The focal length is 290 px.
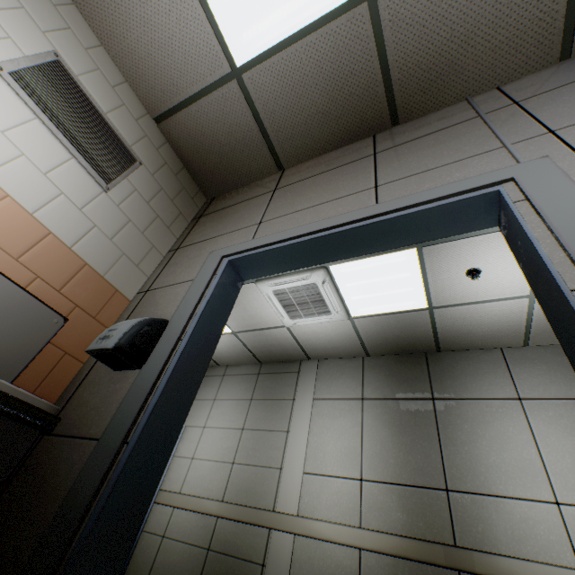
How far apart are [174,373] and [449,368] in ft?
12.6

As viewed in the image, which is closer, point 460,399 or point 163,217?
point 163,217

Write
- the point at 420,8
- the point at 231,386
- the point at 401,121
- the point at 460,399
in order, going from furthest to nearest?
the point at 231,386, the point at 460,399, the point at 401,121, the point at 420,8

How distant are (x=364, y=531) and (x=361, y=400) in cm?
147

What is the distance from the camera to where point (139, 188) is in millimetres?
2303

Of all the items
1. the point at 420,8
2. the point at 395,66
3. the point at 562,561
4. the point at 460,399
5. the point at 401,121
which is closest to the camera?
the point at 420,8

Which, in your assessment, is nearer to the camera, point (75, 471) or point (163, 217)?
point (75, 471)

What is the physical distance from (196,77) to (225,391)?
4.75 metres

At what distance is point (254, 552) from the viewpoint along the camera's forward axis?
343cm

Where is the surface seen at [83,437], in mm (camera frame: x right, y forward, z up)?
(-906, 1274, -667)

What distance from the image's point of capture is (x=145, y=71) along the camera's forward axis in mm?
2283

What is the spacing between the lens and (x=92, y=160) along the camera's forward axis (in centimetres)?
197

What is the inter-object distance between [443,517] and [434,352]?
1.95 m

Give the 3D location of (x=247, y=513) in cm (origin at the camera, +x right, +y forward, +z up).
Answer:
(-52, 371, -291)

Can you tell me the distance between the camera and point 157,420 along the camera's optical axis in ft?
4.04

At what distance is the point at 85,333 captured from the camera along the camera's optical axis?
177cm

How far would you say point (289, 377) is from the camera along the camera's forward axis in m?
4.94

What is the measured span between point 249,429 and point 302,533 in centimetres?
160

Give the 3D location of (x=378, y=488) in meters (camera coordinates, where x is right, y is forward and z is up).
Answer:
(1.06, 3.35, -2.34)

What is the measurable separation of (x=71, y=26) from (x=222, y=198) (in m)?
1.53

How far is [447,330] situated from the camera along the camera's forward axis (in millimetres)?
3768

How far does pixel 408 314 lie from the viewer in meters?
3.71

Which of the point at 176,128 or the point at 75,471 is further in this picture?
the point at 176,128
